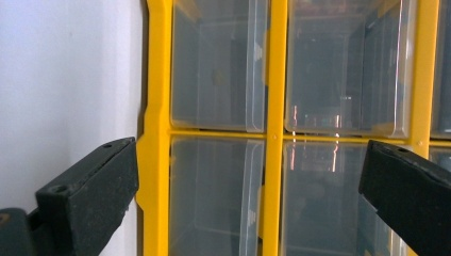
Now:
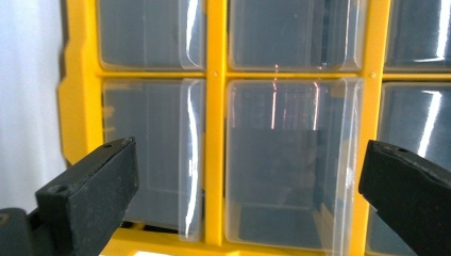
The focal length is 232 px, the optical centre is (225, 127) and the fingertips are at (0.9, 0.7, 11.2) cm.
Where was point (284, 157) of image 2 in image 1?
[335, 210]
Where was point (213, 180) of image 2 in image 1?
[270, 229]
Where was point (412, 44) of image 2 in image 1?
out of view
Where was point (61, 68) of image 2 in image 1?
[139, 128]
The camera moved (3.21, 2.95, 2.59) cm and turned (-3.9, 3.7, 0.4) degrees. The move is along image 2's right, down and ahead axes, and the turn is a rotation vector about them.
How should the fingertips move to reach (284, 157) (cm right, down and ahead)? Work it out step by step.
In image 1: (335, 210)
Lens distortion: small
Corrected for the turn = (335, 210) rotated by (3.9, -3.7, -0.4) degrees = (316, 190)
Shift in y = 190 - 157 = 33 px
Pixels from centre = 190 - 127 = 63 px
Depth = (focal length · move down - pixels from centre · move ahead) / shift = (232 · 2.95 - 63 · 2.59) / 33 = (684.4 - 163.17) / 33 = 521.23 / 33 = 15.8 cm
Right of the camera = (x - centre x) · depth / focal length = (284 - 225) · 15.8 / 232 = 4.0 cm
Down from the camera = (y - centre y) · depth / focal length = (157 - 127) · 15.8 / 232 = 2.0 cm
From the fingertips = (right, down, depth) - fingertips = (4.0, 2.0, 15.8) - (0.9, 0.7, 11.2) = (3.1, 1.3, 4.6) cm
Between the fingers? no
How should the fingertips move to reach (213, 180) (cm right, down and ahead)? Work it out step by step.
In image 1: (270, 229)
Lens distortion: small
Corrected for the turn = (270, 229) rotated by (3.9, -3.7, -0.4) degrees = (254, 209)
Shift in x = 254 - 213 = 41 px
Pixels from centre = 254 - 225 = 29 px
Depth = (focal length · move right - pixels from centre · move ahead) / shift = (232 · 3.21 - 29 · 2.59) / 41 = (744.72 - 75.11) / 41 = 669.61 / 41 = 16.3 cm
Right of the camera = (x - centre x) · depth / focal length = (213 - 225) · 16.3 / 232 = -0.8 cm
Down from the camera = (y - centre y) · depth / focal length = (180 - 127) · 16.3 / 232 = 3.7 cm
From the fingertips = (right, down, depth) - fingertips = (-0.8, 3.7, 16.3) - (0.9, 0.7, 11.2) = (-1.7, 3.0, 5.1) cm
Between the fingers? no
